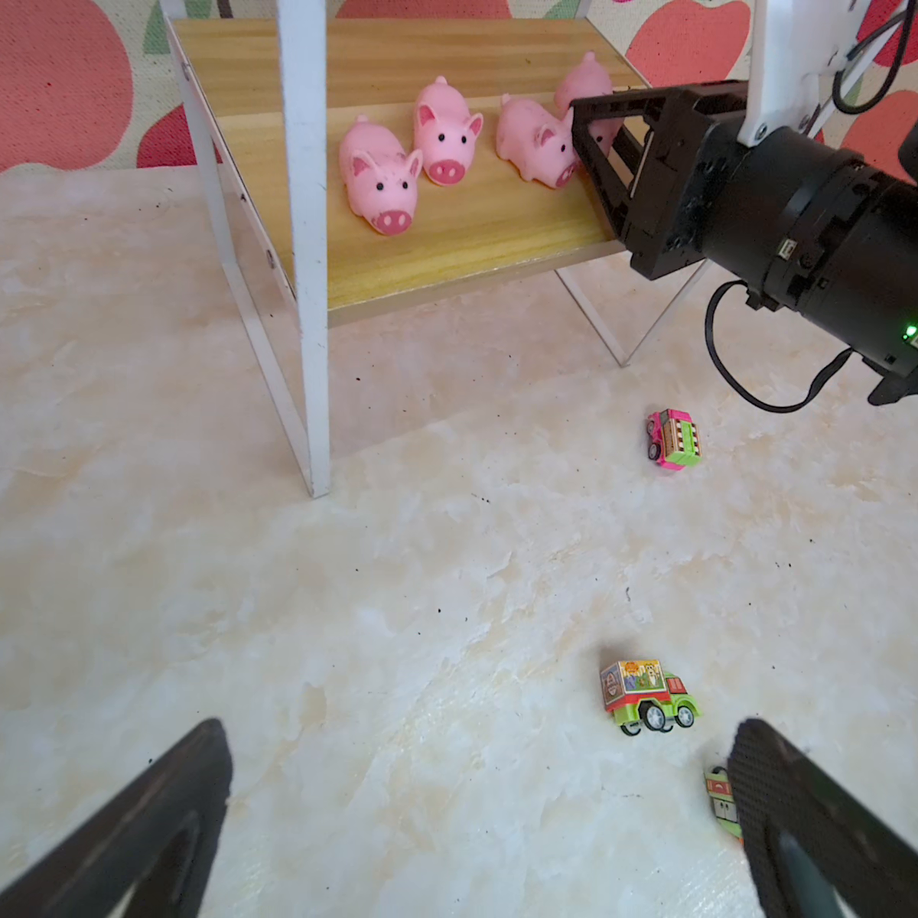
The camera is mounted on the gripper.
If the pink pig located at [532, 135]'s image x-coordinate (increasing rightward) were mistakenly reported using the small pink toy located at [379, 170]'s, would the value be too small or too large?
too small

Slicing the image top to bottom at a point between the small pink toy located at [379, 170] and the pink pig located at [532, 135], would the pink pig located at [532, 135] be in the left or right half?
right

